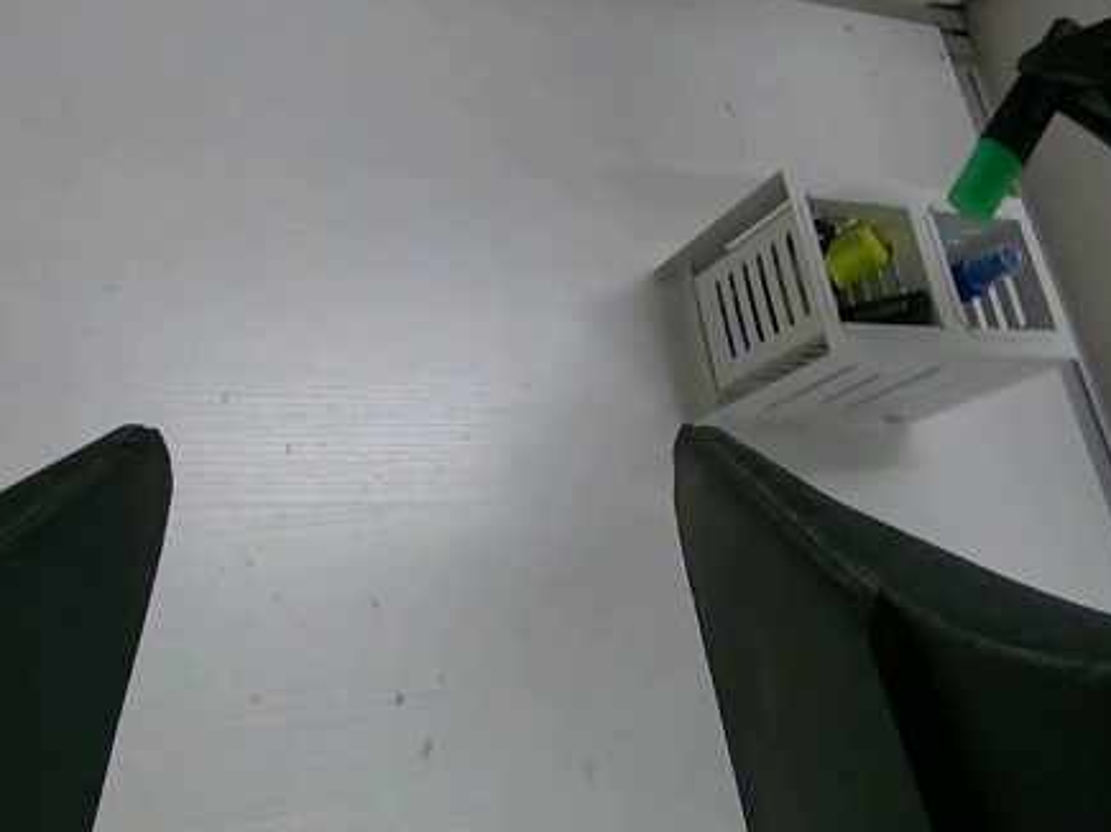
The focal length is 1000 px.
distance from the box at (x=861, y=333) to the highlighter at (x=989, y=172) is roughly 0.10 metres
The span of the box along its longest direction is 0.22 metres.
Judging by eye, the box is 0.52 metres from the camera.
